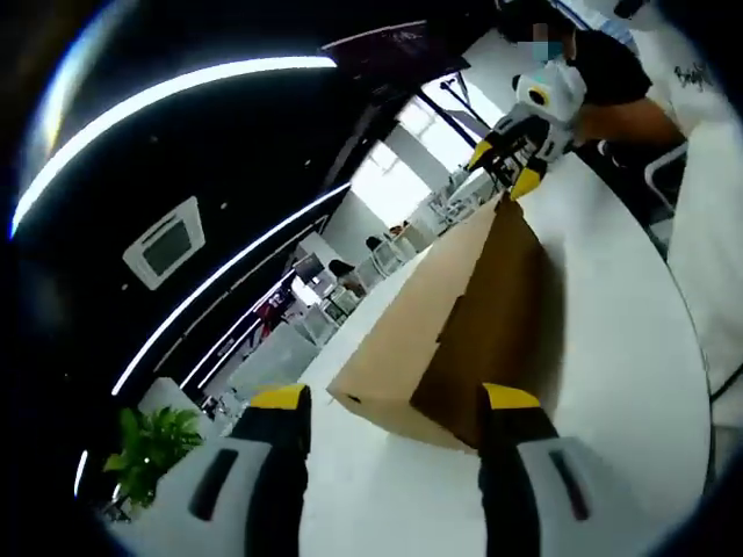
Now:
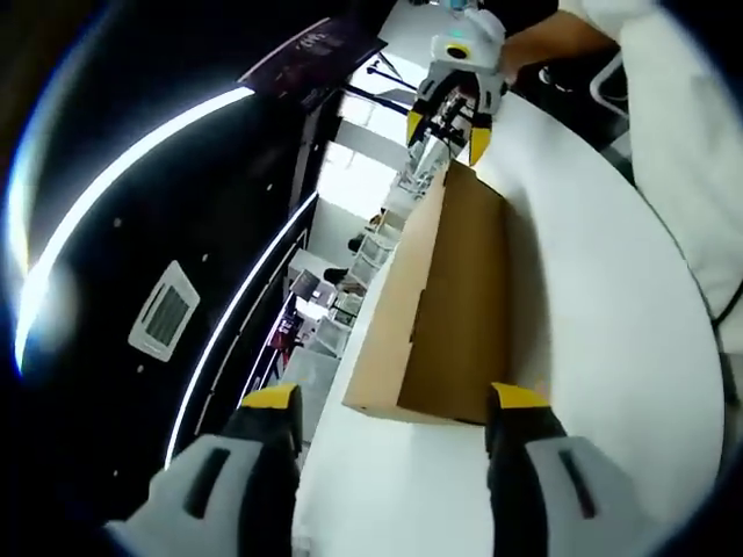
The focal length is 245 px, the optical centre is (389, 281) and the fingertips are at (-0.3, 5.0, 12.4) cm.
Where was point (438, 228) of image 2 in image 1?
[482, 249]
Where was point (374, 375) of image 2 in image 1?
[377, 369]
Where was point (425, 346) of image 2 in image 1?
[449, 351]
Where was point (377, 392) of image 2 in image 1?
[379, 388]
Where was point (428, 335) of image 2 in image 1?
[454, 342]
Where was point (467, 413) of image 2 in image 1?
[464, 429]
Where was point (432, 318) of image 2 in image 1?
[460, 327]
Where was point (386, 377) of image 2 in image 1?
[396, 372]
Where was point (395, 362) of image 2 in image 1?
[414, 359]
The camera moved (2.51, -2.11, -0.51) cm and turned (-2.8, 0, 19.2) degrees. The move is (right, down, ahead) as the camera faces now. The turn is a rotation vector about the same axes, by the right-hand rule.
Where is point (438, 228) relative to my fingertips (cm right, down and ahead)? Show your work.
Match in image 1: (482, 249)
Lens distortion: too large to triangulate
Depth ≈ 20.7 cm
Right of the camera ≈ 4.3 cm
Down from the camera ≈ -4.7 cm
From the fingertips = (right, down, depth) - fingertips = (4.3, -4.7, 20.7) - (-0.3, 5.0, 12.4) = (4.6, -9.7, 8.3) cm
Is that point where the fingertips would close? no
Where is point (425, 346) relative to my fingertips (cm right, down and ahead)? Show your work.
Match in image 1: (449, 351)
Lens distortion: too large to triangulate
Depth ≈ 15.2 cm
Right of the camera ≈ 2.3 cm
Down from the camera ≈ 4.2 cm
From the fingertips = (right, down, depth) - fingertips = (2.3, 4.2, 15.2) - (-0.3, 5.0, 12.4) = (2.6, -0.8, 2.8) cm
Is that point where the fingertips would close? no
